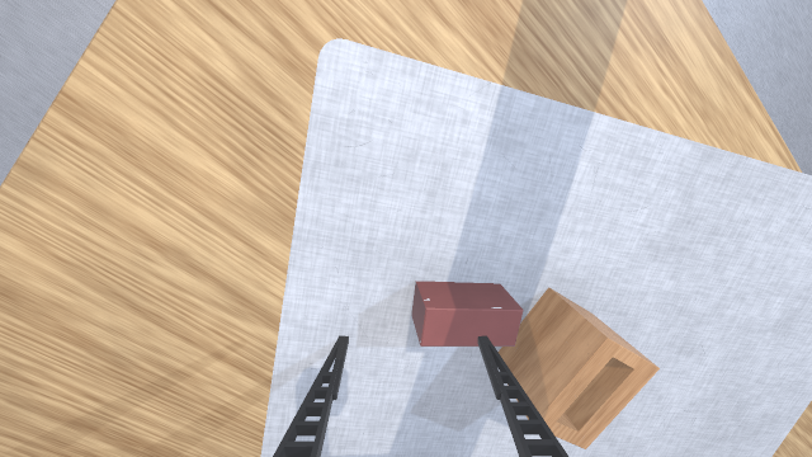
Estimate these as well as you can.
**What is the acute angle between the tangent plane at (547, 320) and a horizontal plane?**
90°

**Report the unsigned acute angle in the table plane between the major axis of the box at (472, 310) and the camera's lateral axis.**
6°

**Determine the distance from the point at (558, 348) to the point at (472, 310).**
7 cm

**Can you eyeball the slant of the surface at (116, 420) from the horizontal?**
0°

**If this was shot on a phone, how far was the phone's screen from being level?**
20°

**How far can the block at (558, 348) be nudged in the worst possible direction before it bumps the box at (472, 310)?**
3 cm

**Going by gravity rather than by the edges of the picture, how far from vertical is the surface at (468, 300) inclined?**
0°

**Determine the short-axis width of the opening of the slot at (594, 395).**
2 cm

